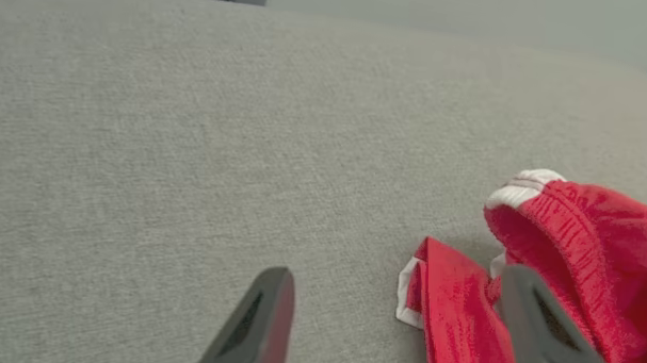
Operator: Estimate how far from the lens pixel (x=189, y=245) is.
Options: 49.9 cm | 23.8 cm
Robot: 23.8 cm
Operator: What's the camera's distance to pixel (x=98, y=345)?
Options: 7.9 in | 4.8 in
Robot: 7.9 in
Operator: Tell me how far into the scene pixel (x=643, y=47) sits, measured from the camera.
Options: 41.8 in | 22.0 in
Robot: 41.8 in
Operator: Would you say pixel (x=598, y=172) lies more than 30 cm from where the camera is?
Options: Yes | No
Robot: Yes
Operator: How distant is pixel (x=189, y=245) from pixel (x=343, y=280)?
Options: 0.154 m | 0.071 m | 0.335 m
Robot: 0.071 m
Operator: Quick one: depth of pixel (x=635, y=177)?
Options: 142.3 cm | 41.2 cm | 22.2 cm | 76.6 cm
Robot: 41.2 cm
